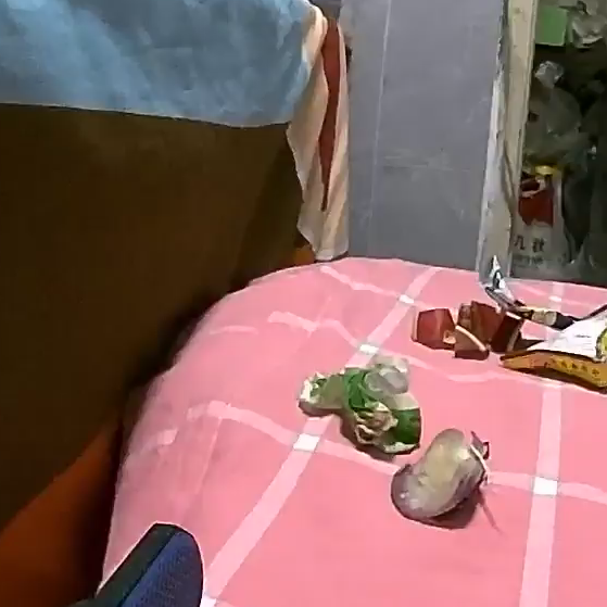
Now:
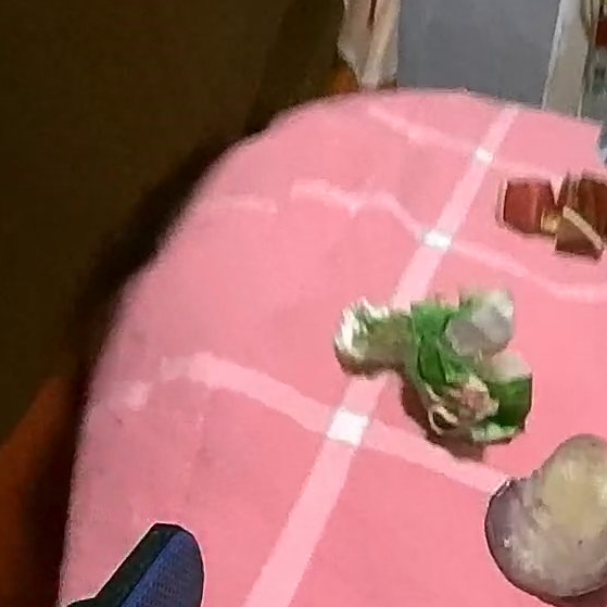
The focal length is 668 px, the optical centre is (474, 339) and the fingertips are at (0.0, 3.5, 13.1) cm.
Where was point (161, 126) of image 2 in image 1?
[172, 277]
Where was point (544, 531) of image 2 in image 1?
[425, 486]
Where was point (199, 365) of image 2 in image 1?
[213, 407]
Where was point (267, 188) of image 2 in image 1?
[250, 319]
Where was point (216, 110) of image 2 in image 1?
[211, 267]
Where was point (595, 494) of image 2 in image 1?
[453, 459]
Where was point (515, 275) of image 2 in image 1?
[422, 368]
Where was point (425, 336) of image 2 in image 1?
[352, 382]
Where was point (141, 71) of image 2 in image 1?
[167, 232]
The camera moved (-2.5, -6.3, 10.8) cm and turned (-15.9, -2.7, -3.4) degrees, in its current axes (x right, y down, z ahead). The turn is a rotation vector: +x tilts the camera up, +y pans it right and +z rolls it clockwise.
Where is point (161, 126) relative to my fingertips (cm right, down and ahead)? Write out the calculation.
Same point in image 1: (172, 277)
Lens distortion: too large to triangulate
Depth ≈ 24.5 cm
Right of the camera ≈ -13.0 cm
Down from the camera ≈ -8.8 cm
Offset = (right, down, depth) − fingertips = (-13.0, -8.8, 24.5) − (0.0, 3.5, 13.1) = (-13.0, -12.3, 11.4) cm
Would the fingertips close on that exact spot? no
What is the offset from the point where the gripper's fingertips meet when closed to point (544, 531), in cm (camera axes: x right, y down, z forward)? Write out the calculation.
Same point in image 1: (425, 486)
Lens distortion: small
Corrected for the turn = (425, 486) rotated by (15.9, 2.7, 3.4) degrees = (454, 296)
Disparity in y = 296 − 531 = -235 px
Pixels from centre = 296 − 339 = -43 px
Depth = (focal length × move down − pixels from centre × move ahead) ÷ disparity = (668 × (-6.3) − (-43) × 10.8) ÷ (-235) = (-4208.4 − (-464.4)) ÷ (-235) = -3744 ÷ (-235) = 15.9 cm
Right of the camera ≈ 1.8 cm
Down from the camera ≈ 4.7 cm
Offset = (right, down, depth) − fingertips = (1.8, 4.7, 15.9) − (0.0, 3.5, 13.1) = (1.8, 1.2, 2.8) cm
Would the fingertips close on that exact spot? no
